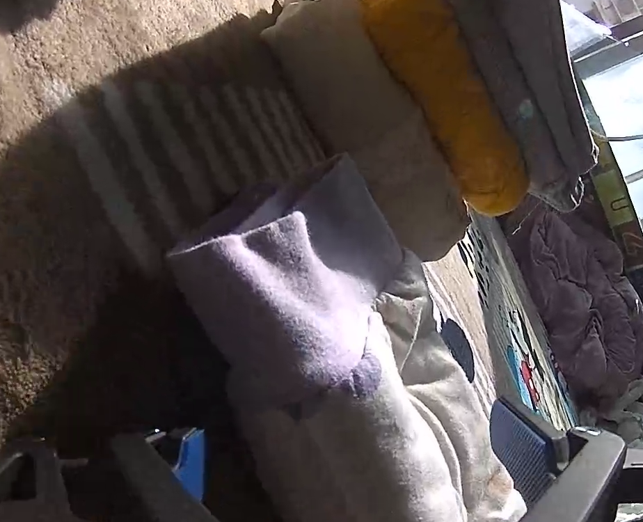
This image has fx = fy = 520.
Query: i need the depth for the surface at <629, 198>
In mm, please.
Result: Approximately 1467 mm.
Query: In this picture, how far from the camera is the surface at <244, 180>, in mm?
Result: Approximately 223 mm.
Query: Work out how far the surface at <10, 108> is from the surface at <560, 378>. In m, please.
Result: Approximately 1.298 m.
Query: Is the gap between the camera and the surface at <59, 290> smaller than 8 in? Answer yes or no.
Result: Yes.
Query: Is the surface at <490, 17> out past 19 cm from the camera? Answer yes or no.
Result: Yes.
